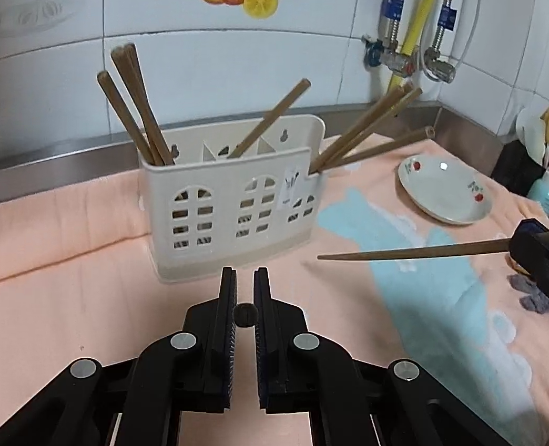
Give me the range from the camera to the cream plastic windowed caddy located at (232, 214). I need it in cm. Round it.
30 cm
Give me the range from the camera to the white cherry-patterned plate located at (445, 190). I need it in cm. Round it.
53 cm
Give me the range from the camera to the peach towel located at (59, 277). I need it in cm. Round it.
29 cm
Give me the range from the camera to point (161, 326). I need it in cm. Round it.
28 cm
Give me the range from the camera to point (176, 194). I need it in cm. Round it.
25 cm
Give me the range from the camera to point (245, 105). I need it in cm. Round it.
39 cm
